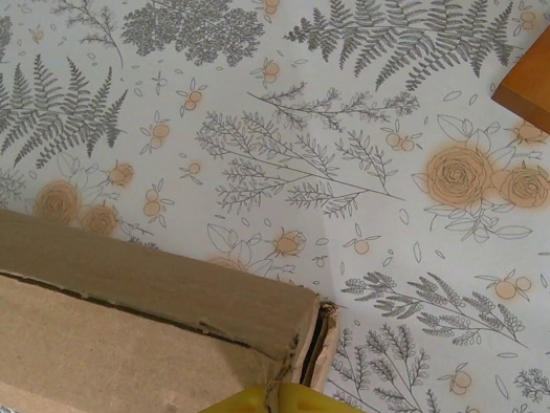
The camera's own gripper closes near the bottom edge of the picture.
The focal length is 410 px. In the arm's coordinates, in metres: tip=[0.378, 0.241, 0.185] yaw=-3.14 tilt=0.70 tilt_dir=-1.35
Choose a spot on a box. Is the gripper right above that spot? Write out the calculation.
Box: pixel (123, 326)
Where the gripper would land: (321, 371)
Gap right in the picture ≈ -0.043 m
Gap up in the picture ≈ 0.019 m
Picture right, in the arm's axes = (cos(yaw), sin(yaw)) = (cos(-3.14), sin(-3.14)) = (-1.000, -0.002)
Picture up, in the arm's axes = (-sin(yaw), cos(yaw)) = (0.002, -1.000)
Move = gap right × picture right + gap up × picture up = -0.043 × (-1.000, -0.002) + 0.019 × (0.002, -1.000) = (0.043, -0.019) m
New position = tip + move = (0.378, 0.241) + (0.043, -0.019) = (0.421, 0.222) m
Length of the move = √(0.043² + (-0.019)²) = 0.047 m
Lined up (within 0.02 m)? 0.047 ≥ 0.02, so no
